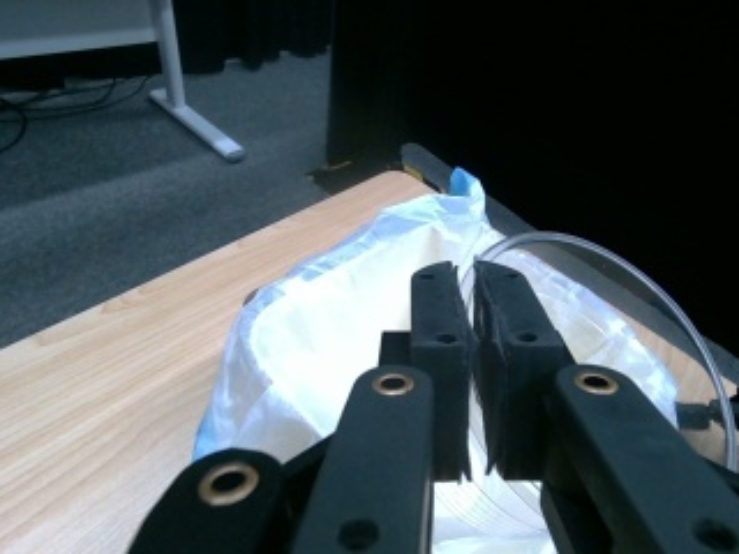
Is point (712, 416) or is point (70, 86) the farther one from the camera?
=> Point (70, 86), I'd say.
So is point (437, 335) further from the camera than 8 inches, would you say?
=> No.
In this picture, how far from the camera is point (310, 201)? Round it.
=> 62 inches or so.
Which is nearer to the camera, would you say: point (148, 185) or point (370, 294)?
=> Point (370, 294), I think.
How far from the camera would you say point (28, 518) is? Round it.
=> Looks like 12 inches.
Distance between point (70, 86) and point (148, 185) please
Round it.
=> About 26 inches, straight-line.
